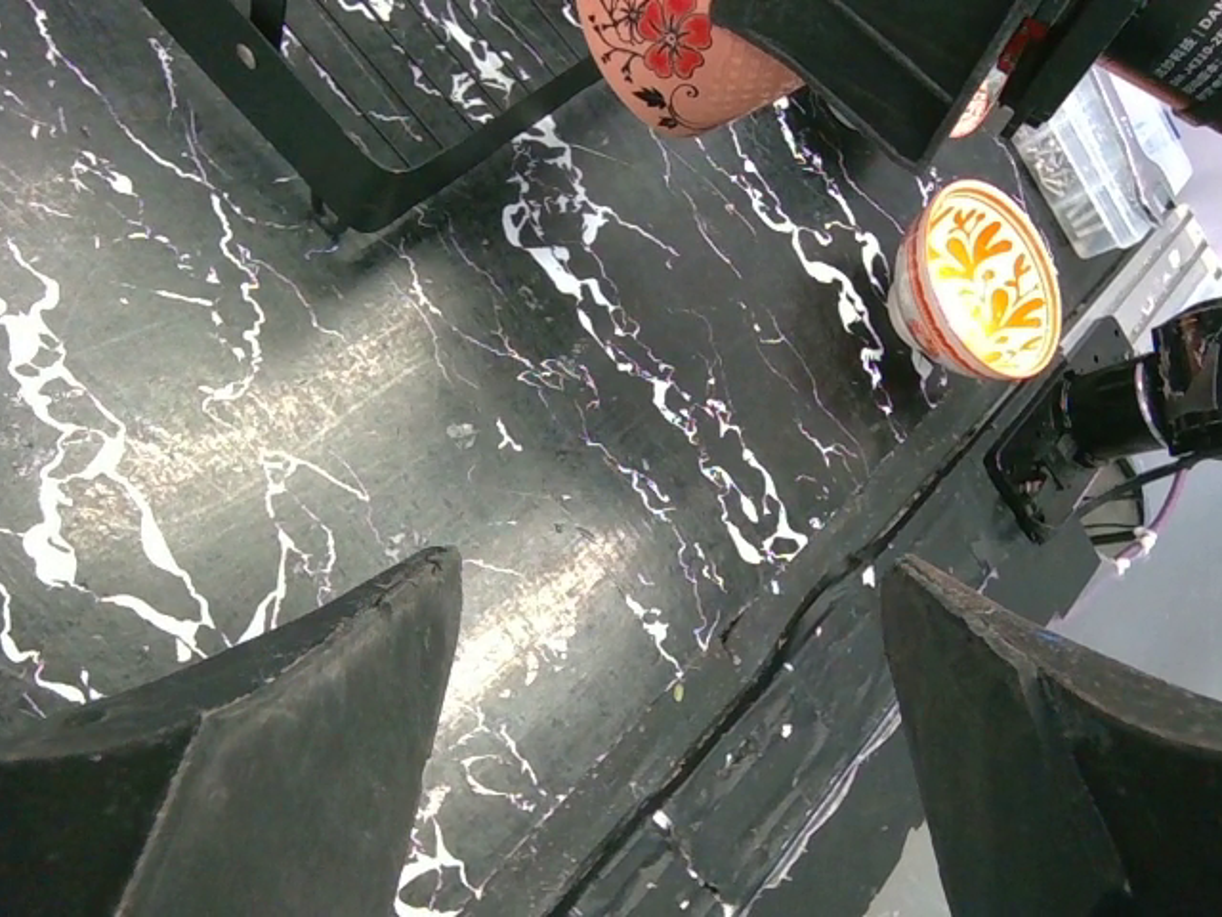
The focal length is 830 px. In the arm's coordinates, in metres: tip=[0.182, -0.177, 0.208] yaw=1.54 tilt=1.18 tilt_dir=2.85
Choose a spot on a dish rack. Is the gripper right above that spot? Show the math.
Dish rack: at (388, 86)
Going straight down, the gripper lands at: (389, 613)
Error right in the picture: about -0.020 m
Error up in the picture: about 0.219 m
Picture right, in the arm's axes = (cos(yaw), sin(yaw)) = (cos(1.54), sin(1.54)) = (0.031, 1.000)
Picture up, in the arm's axes = (-sin(yaw), cos(yaw)) = (-1.000, 0.031)
Move = error right * picture right + error up * picture up = -0.020 * (0.031, 1.000) + 0.219 * (-1.000, 0.031) = (-0.220, -0.013) m
Goal = tip + move = (0.182, -0.177) + (-0.220, -0.013) = (-0.038, -0.190) m
Distance to move = sqrt((-0.220)^2 + (-0.013)^2) = 0.220 m
Lined up (within 0.02 m)? 0.220 >= 0.02, so no
